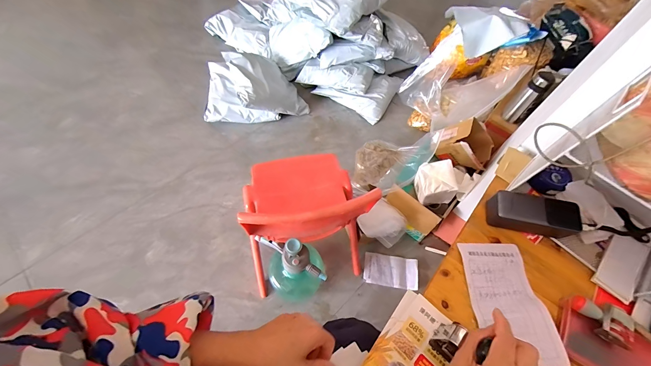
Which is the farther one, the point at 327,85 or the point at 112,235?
the point at 327,85

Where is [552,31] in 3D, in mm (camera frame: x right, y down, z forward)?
(908, -604, 1104)

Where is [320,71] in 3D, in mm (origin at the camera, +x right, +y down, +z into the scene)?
(-23, -487, 1204)

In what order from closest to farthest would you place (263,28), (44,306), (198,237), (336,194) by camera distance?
(44,306) < (336,194) < (198,237) < (263,28)

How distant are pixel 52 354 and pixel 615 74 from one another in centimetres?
75.4

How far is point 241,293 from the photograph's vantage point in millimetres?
873

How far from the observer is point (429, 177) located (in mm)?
777

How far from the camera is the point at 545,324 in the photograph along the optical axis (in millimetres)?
405

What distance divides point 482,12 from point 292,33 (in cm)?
82.3

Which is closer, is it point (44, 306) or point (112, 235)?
point (44, 306)

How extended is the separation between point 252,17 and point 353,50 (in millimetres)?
547

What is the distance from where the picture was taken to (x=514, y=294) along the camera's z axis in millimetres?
435

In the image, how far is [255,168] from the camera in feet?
2.66

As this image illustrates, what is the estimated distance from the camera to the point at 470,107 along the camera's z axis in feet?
3.26

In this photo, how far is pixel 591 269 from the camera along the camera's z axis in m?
0.46

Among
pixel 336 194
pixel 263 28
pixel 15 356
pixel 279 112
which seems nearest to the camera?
pixel 15 356

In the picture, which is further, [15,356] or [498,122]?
[498,122]

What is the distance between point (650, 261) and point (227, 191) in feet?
3.51

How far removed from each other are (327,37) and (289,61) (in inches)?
7.92

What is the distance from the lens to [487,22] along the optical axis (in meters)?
1.17

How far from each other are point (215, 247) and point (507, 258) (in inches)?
32.86

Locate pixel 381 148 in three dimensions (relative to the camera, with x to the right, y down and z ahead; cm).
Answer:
(22.1, -13.5, 108.2)

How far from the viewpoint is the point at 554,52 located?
1122mm
